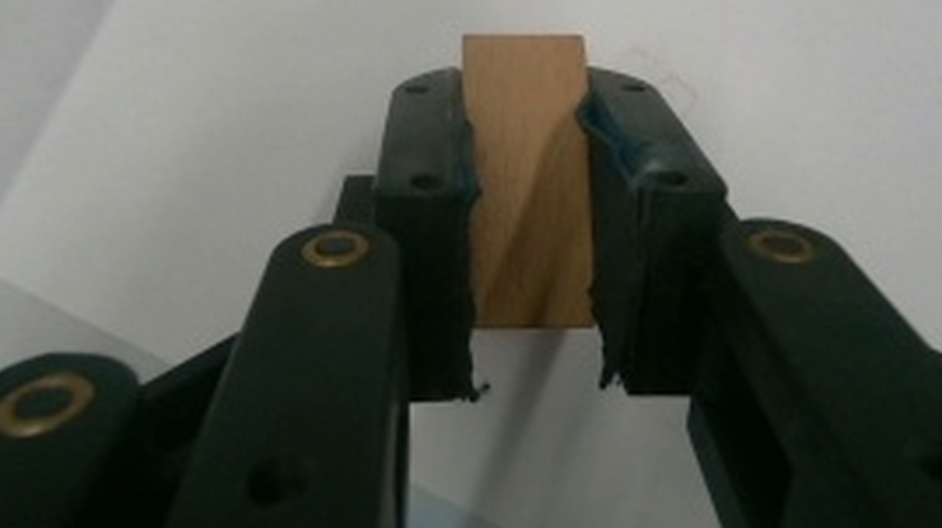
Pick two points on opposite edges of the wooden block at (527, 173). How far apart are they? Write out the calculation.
Physical size ≈ 3.9 cm
Opposite edges: (524, 35), (531, 325)
Apparent size = √((531 - 524)² + (325 - 35)²) = 290 px
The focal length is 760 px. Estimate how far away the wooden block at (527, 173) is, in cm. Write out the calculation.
Distance = focal length × physical size / apparent size = 760 × 3.9 / 290 = 10.2 cm
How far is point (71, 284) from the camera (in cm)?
11.3
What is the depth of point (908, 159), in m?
0.115
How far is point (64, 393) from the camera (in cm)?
6.2
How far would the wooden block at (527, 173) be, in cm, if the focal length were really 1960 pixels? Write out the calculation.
Distance = focal length × physical size / apparent size = 1960 × 3.9 / 290 = 26.4 cm
